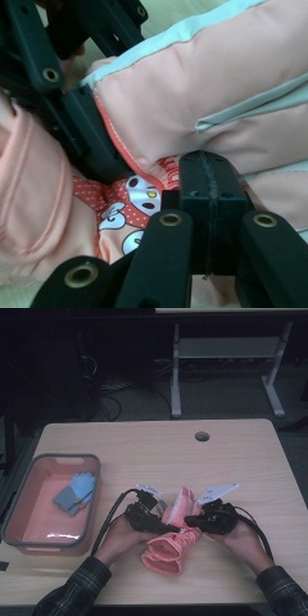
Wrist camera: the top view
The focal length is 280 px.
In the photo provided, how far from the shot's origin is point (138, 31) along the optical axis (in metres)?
0.139

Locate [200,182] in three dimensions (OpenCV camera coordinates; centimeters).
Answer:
(1.3, 0.8, 7.8)

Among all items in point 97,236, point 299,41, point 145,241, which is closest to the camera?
point 145,241

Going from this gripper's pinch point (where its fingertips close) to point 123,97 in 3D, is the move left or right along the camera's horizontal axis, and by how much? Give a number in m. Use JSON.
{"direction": "left", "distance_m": 0.028}

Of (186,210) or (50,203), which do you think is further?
(50,203)

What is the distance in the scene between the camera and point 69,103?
10.6cm

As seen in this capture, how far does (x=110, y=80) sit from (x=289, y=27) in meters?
0.063

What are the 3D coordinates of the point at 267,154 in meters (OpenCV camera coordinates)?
(0.038, 0.000, 0.091)

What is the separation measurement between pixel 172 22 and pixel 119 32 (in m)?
0.085

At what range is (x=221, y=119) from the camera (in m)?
0.097

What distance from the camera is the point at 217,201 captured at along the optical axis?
0.233 feet

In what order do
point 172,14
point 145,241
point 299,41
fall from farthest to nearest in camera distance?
point 172,14 → point 299,41 → point 145,241

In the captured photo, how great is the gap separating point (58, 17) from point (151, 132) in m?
0.082

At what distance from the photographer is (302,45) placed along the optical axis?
0.266ft

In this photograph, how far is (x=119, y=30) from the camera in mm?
133

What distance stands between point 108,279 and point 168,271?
0.038 feet

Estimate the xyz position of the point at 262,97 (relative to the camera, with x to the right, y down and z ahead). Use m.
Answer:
(0.036, -0.019, 0.090)

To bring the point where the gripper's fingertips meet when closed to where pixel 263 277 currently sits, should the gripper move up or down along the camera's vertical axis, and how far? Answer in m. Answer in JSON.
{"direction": "down", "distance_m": 0.019}

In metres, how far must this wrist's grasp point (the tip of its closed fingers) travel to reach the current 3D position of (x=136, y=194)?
0.027

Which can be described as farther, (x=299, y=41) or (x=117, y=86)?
(x=117, y=86)

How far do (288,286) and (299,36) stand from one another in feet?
0.230

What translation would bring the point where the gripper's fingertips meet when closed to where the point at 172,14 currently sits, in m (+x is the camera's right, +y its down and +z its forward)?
(-0.002, -0.111, 0.096)

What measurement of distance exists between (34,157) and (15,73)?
0.030m

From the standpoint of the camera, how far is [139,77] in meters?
0.101

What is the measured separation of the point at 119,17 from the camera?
0.435 feet

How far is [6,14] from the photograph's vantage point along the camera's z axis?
10.0 centimetres

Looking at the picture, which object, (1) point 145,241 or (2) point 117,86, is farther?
(2) point 117,86
